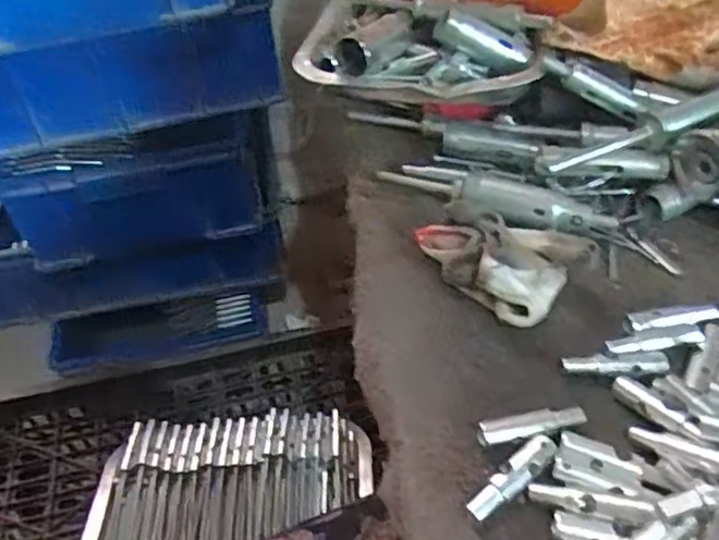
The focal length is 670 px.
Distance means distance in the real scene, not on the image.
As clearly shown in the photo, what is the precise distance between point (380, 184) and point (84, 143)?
1.519 ft

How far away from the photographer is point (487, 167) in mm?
474

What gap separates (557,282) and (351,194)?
0.493 feet

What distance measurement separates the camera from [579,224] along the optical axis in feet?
1.35

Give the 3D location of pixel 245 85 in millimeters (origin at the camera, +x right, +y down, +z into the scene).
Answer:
(-133, -217, 782)

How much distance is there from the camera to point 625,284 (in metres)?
0.39

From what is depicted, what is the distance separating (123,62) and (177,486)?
43.7 cm

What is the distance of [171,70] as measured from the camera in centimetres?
73.6

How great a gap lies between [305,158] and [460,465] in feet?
3.18

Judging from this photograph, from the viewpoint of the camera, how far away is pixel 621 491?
0.29 m

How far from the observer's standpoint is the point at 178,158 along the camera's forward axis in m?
0.77

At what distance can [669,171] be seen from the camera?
0.42m

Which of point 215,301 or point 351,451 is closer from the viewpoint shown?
point 351,451

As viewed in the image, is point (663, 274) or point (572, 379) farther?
point (663, 274)

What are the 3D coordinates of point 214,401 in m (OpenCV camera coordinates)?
(-0.163, 0.147, 0.765)

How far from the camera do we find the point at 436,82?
1.507 ft

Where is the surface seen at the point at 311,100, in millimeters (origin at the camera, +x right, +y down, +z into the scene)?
(-79, -278, 1094)

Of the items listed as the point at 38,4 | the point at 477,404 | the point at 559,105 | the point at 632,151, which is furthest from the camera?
the point at 38,4

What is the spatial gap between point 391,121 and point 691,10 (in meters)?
0.22

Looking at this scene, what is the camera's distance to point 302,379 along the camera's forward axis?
767mm

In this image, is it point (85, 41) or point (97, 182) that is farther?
point (97, 182)

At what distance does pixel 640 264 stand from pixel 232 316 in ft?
2.50

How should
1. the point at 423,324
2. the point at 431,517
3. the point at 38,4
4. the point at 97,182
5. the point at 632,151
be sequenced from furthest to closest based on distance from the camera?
the point at 97,182 > the point at 38,4 > the point at 632,151 > the point at 423,324 > the point at 431,517
